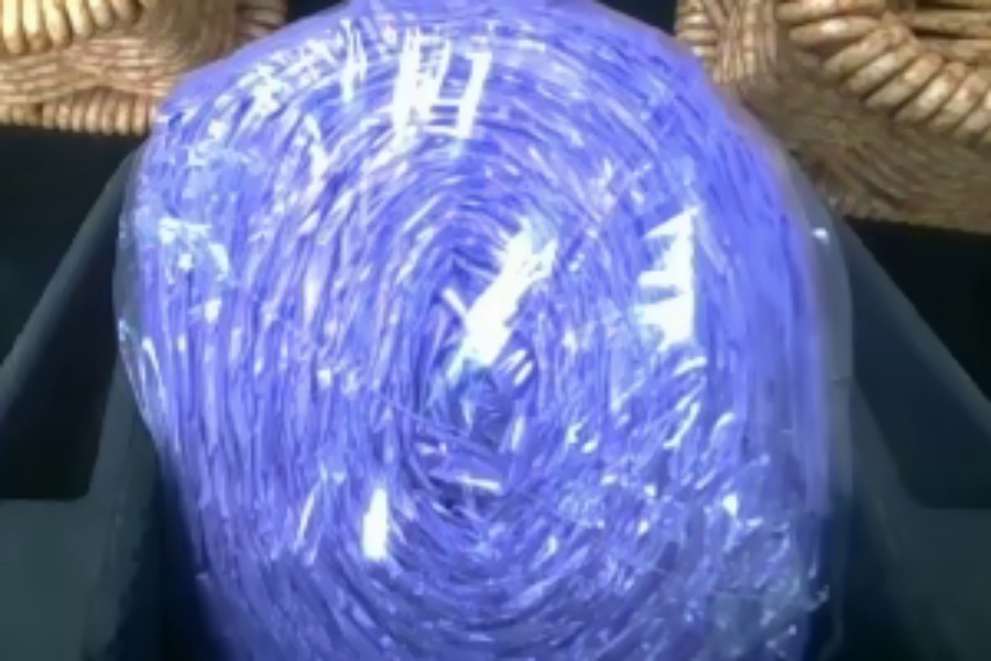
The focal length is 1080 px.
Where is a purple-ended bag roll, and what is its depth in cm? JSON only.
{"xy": [487, 325], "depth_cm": 8.6}
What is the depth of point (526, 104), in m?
0.09
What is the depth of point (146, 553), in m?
0.09
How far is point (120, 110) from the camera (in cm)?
19.0
